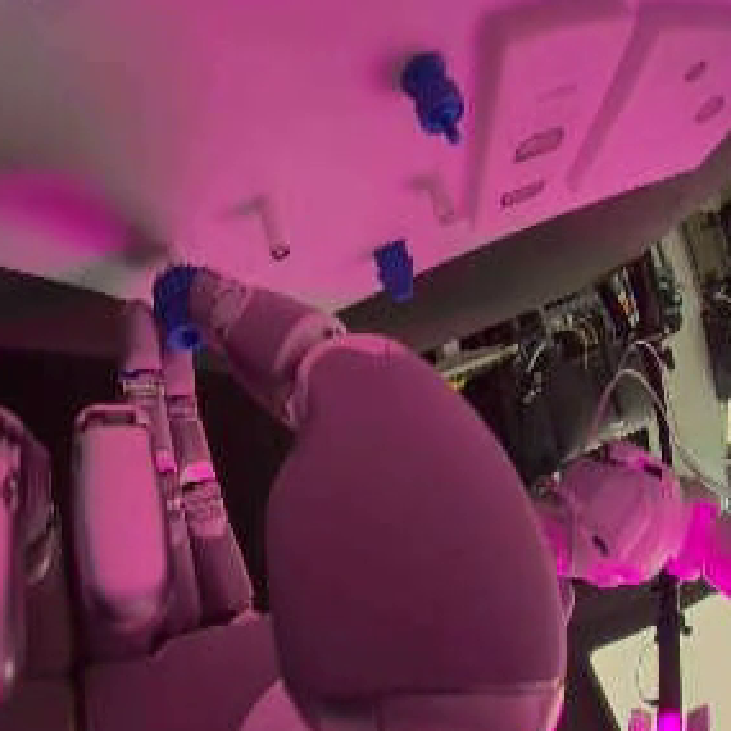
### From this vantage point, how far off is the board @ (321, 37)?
In camera coordinates, the board @ (321, 37) has a depth of 7.4 cm.

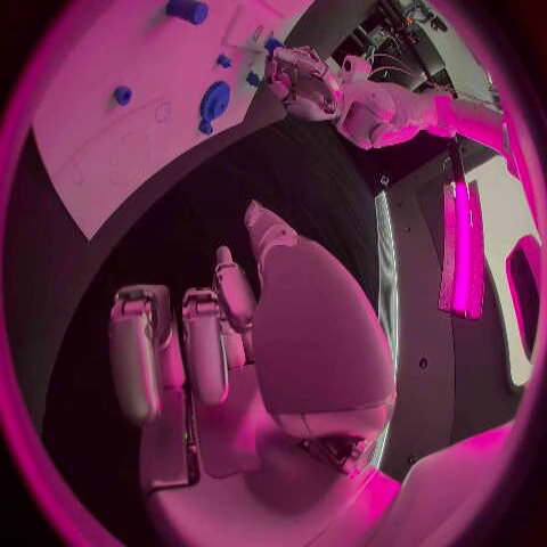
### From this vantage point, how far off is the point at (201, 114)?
In camera coordinates, the point at (201, 114) has a depth of 18.5 cm.

